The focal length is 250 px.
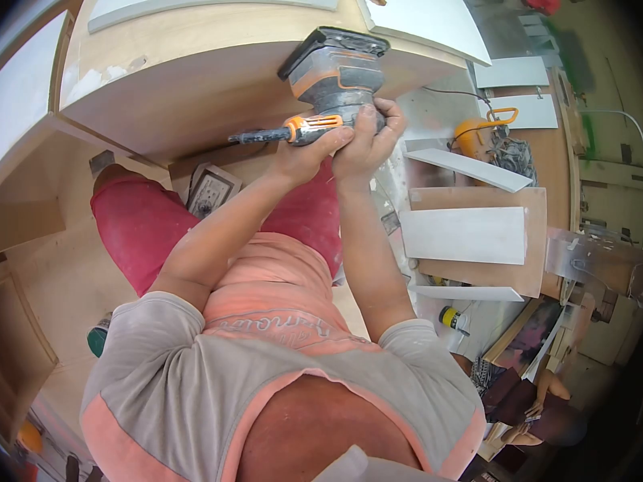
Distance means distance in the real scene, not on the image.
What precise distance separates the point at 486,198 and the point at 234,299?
1.243 meters

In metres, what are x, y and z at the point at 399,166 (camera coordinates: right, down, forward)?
(0.474, -0.455, 1.401)

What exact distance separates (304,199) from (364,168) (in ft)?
0.920

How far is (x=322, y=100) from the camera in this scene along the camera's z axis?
0.804 ft

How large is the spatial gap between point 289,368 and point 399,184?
1.407 m

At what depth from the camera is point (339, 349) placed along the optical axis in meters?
0.245

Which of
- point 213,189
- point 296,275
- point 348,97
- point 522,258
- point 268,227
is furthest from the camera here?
point 522,258

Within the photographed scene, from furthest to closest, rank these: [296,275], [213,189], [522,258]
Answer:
1. [522,258]
2. [213,189]
3. [296,275]

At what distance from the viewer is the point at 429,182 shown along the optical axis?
1506 millimetres

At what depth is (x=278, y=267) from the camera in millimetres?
404

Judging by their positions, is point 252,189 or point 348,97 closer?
point 348,97

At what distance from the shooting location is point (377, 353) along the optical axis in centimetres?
24.8

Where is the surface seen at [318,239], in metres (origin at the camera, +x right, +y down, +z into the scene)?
(-0.007, -0.003, 0.528)

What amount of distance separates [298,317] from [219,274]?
12.4cm

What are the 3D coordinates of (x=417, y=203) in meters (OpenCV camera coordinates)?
(0.586, -0.228, 1.423)

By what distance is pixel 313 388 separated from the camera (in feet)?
0.581

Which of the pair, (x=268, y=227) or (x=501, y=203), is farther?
(x=501, y=203)

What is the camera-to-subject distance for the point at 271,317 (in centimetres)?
30.3

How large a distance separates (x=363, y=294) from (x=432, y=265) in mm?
1326

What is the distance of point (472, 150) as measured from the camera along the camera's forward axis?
4.476ft

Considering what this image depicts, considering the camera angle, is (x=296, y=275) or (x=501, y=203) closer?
(x=296, y=275)

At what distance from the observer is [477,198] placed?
108.7cm

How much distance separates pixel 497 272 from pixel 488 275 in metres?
0.071
